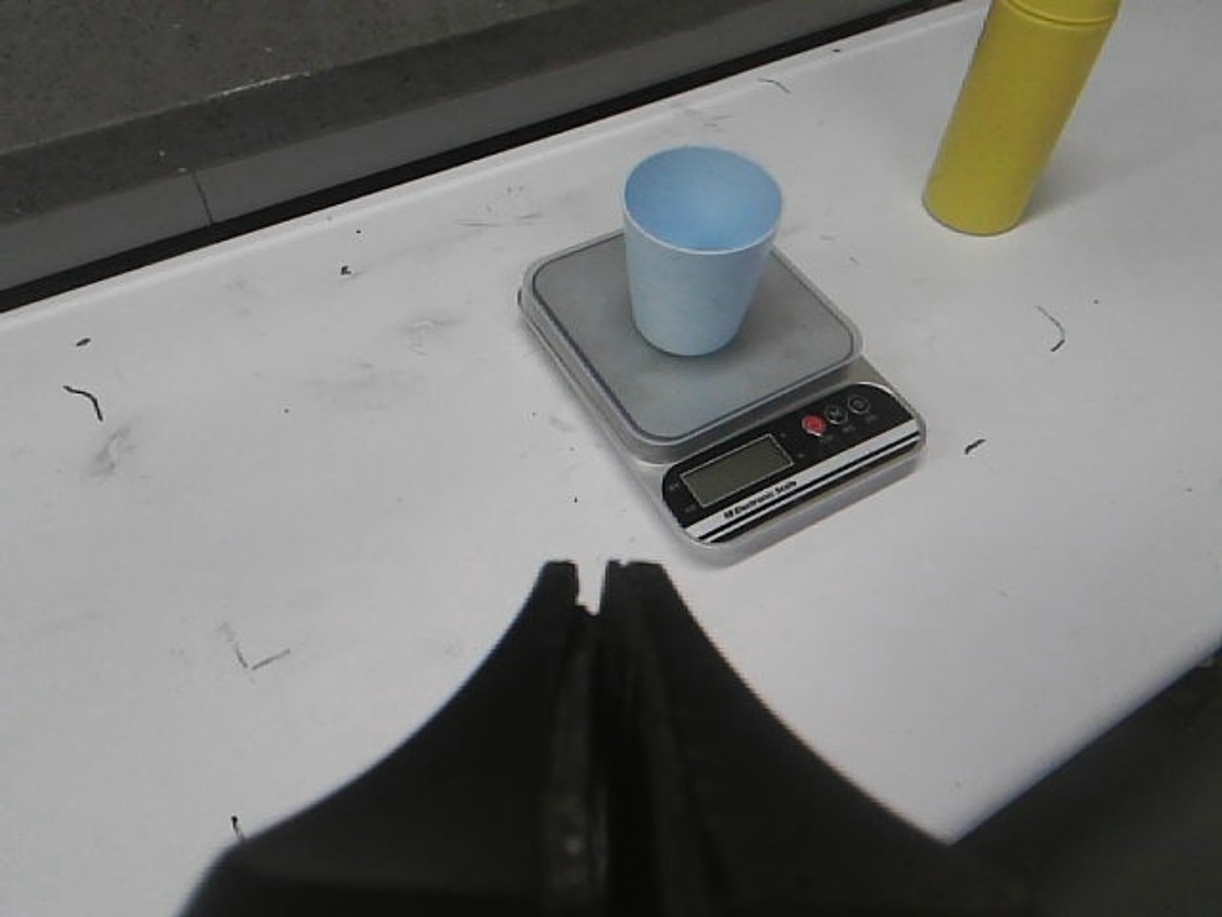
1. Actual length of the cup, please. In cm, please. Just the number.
10.0
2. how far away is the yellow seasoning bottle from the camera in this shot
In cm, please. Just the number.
50.3
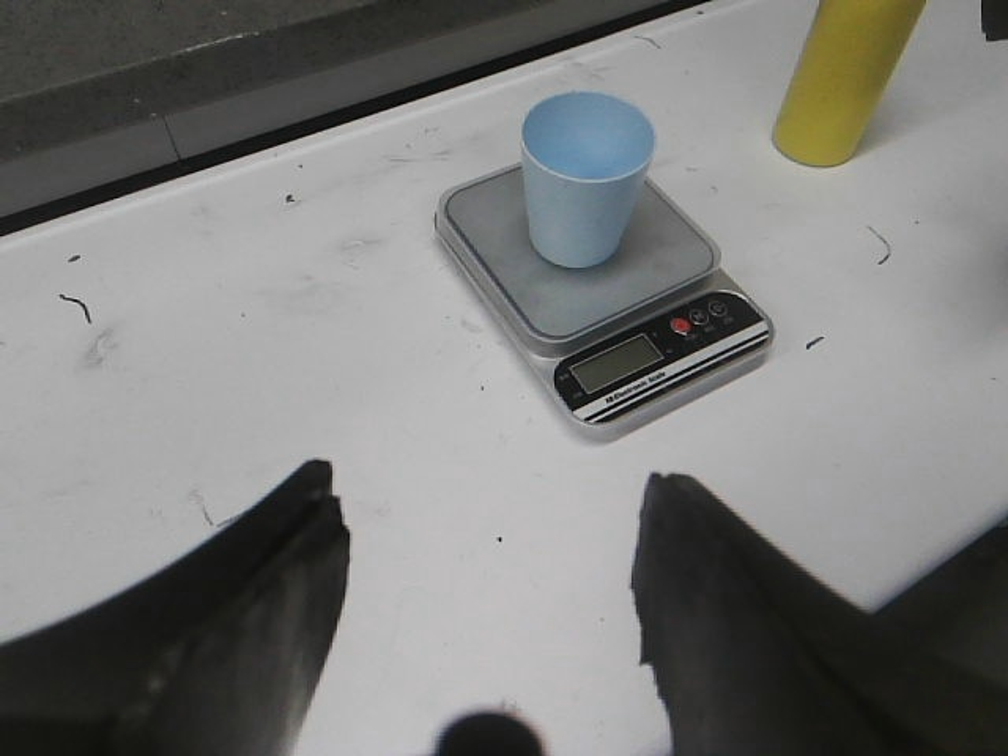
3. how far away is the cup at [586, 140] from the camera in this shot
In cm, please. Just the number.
46.3
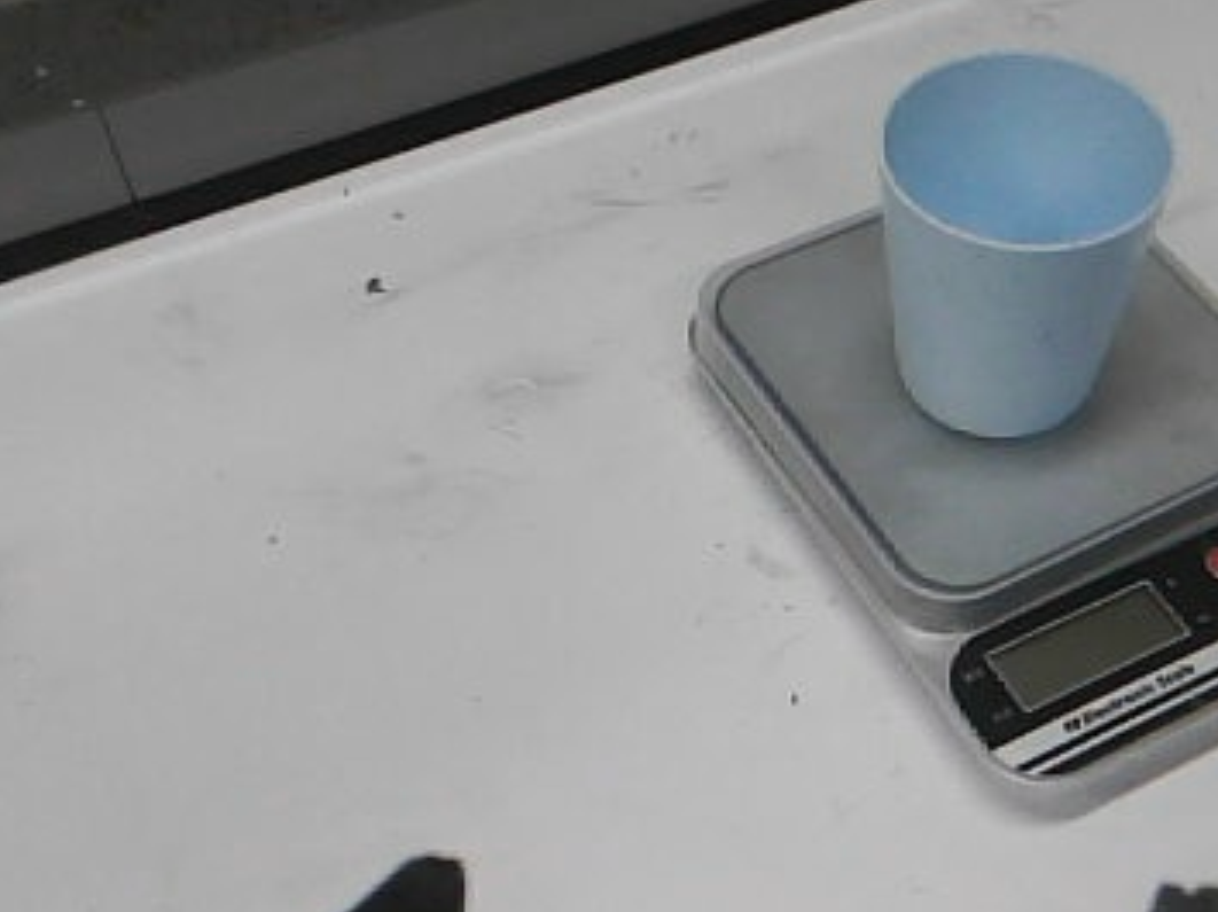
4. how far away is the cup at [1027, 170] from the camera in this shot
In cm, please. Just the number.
46.4
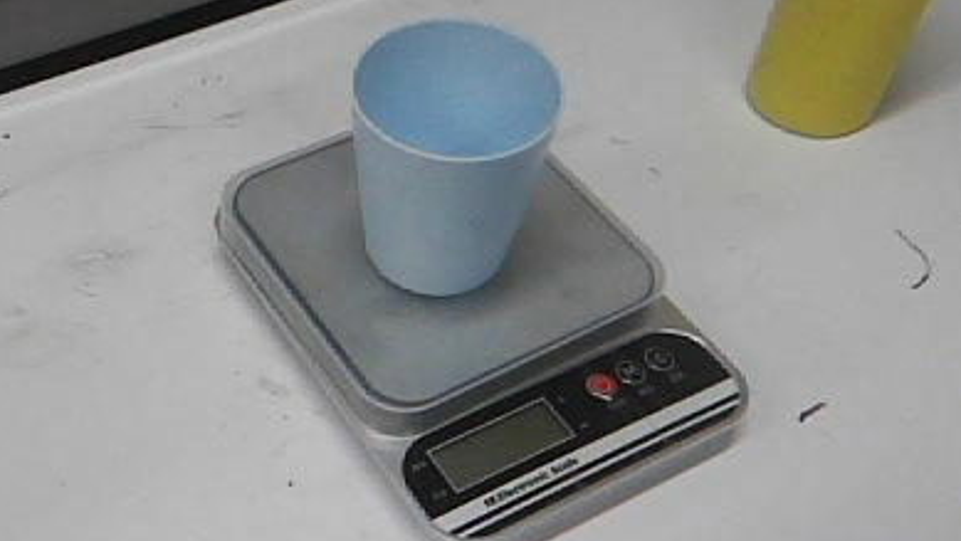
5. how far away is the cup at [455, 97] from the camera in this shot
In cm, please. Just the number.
46.4
